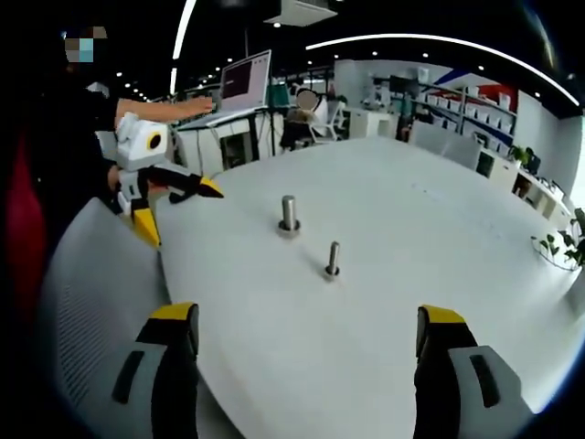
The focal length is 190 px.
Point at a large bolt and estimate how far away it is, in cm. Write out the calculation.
Pixel: (288, 214)
Opposite edges: (288, 232), (293, 195)
Size in the image = √((293 - 288)² + (232 - 195)²) = 37 px
Physical size ≈ 6.0 cm
Depth = focal length × physical size / size in the image = 190 × 6.0 / 37 = 30.8 cm
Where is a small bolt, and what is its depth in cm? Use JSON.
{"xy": [333, 261], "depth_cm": 22.7}
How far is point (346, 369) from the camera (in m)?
0.150
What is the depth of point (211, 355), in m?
0.159
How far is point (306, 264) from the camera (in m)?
0.269
